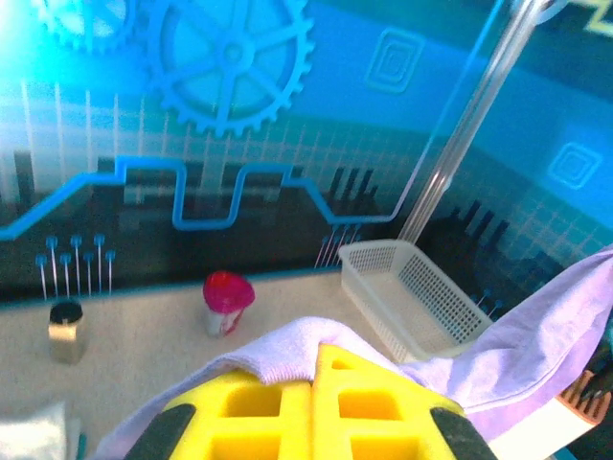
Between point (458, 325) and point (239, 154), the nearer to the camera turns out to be point (239, 154).
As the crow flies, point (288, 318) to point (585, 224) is 0.63 m.
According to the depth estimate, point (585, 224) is 0.72 m from the camera.
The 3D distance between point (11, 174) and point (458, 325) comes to 0.94 m.
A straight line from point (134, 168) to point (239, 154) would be 0.19 m long.
